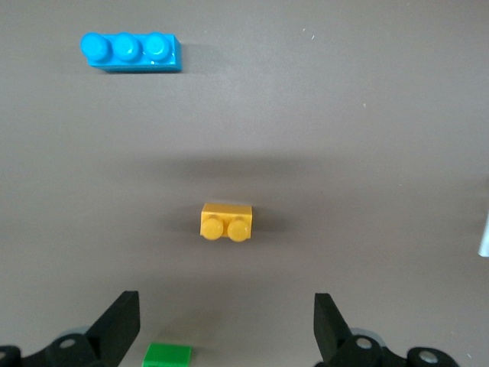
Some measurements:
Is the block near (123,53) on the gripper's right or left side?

left

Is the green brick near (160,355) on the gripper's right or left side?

left

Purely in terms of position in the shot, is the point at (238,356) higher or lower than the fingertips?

lower

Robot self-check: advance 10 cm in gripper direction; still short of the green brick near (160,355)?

yes

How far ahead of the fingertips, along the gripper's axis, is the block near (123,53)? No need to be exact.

16 cm

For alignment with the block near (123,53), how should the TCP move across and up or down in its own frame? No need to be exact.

left by 12 cm, up by 19 cm

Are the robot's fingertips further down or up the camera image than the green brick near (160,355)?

up

